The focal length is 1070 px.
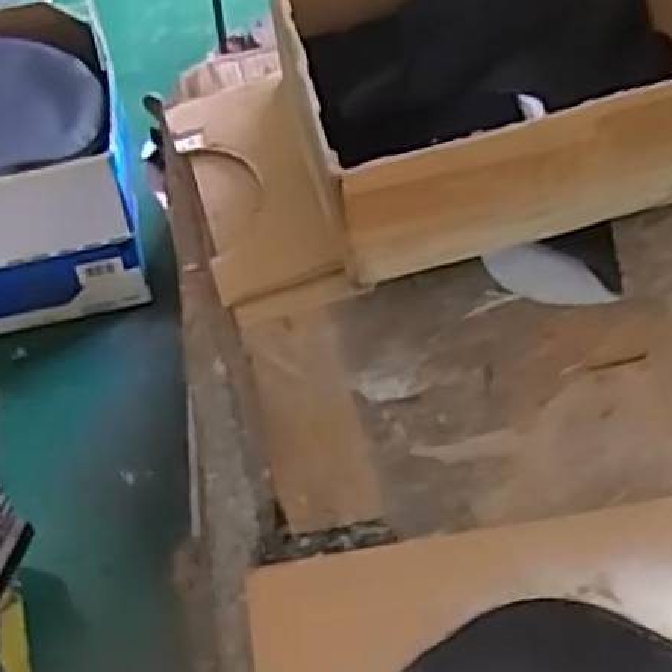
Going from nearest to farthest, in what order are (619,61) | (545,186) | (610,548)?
(610,548) → (545,186) → (619,61)

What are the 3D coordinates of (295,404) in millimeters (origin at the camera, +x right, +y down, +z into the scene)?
(-32, 55, 845)

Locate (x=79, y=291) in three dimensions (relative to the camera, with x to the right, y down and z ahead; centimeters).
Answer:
(-44.8, -7.8, 184.8)

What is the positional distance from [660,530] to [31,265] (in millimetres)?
1277

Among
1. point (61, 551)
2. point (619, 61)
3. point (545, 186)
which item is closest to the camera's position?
point (545, 186)

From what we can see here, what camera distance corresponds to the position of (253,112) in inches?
39.38

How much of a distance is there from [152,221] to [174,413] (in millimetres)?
343

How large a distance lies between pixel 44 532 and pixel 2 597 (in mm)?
167

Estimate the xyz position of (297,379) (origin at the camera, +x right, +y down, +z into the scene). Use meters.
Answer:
(-0.031, 0.035, 0.854)

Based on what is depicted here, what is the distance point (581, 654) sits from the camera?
693 millimetres

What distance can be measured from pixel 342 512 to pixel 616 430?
0.699 feet

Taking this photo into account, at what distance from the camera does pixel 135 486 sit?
167.1 cm

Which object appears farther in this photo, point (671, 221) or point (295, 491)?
point (671, 221)

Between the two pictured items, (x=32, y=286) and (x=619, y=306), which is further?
(x=32, y=286)

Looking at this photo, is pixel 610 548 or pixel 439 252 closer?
pixel 610 548

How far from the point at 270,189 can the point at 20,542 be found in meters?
0.776

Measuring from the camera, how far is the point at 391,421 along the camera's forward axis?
2.666 feet

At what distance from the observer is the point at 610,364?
825 millimetres

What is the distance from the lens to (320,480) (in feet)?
2.621

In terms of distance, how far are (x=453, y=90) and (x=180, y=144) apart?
274 millimetres

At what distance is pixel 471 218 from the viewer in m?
0.820

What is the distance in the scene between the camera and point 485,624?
2.343 feet

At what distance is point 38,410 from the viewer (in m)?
1.794
